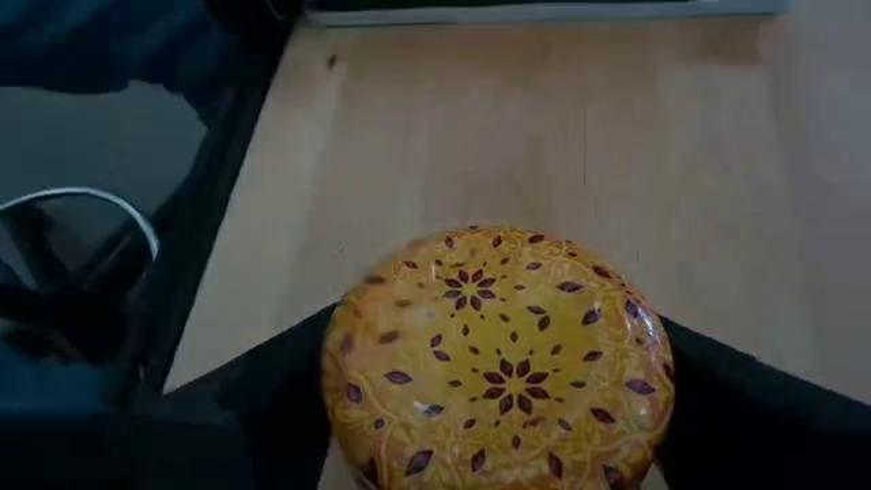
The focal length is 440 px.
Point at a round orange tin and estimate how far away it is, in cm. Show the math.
Position in the image: (497, 357)
Opposite edges: (321, 357), (672, 357)
Apparent size = 672 − 321 = 351 px
Real size ≈ 5.8 cm
Depth = focal length × real size / apparent size = 440 × 5.8 / 351 = 7.3 cm
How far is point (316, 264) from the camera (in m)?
0.164
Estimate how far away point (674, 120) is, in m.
0.175
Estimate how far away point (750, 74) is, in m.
0.181
